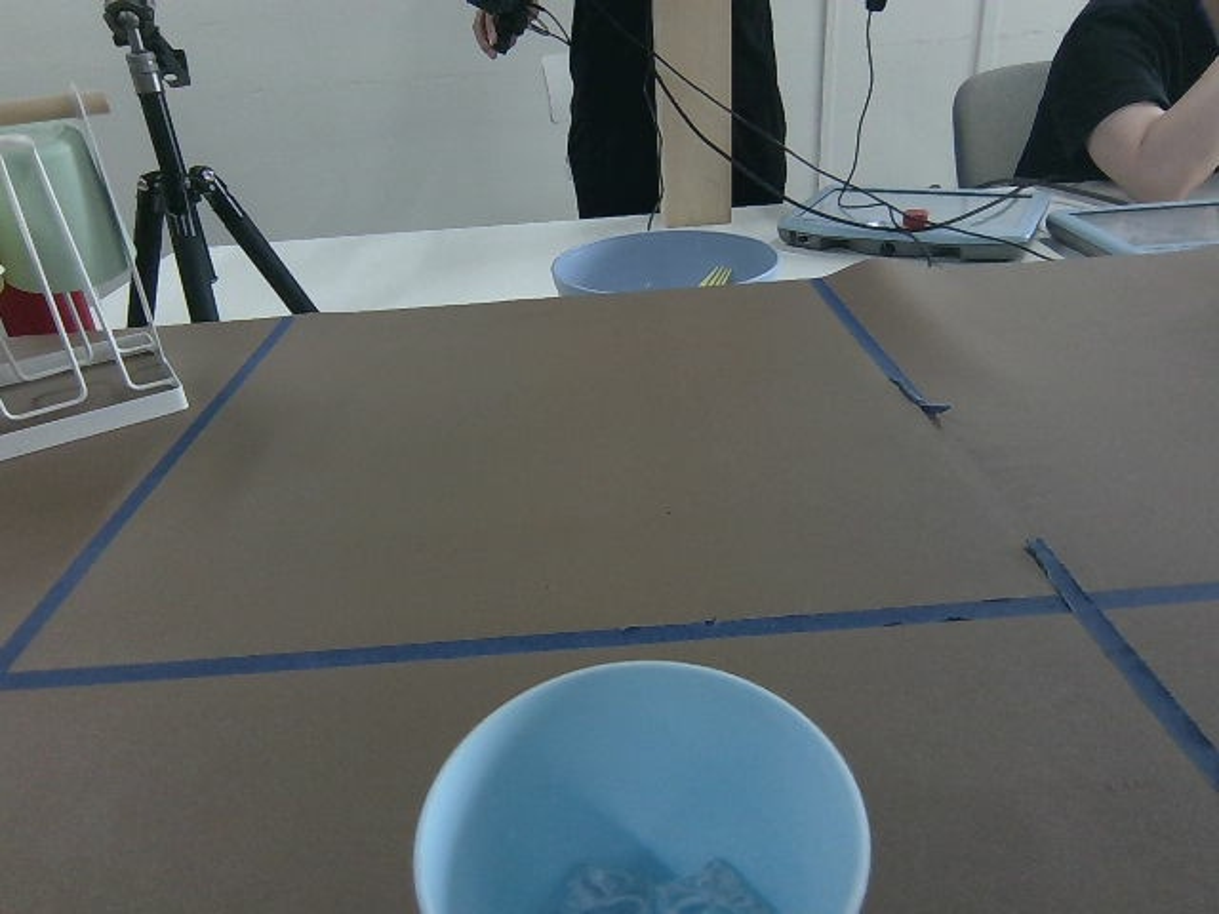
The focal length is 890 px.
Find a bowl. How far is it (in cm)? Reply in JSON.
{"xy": [650, 770], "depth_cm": 20.5}
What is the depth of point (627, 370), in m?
0.543
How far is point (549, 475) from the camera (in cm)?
43.5
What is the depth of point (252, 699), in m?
0.308
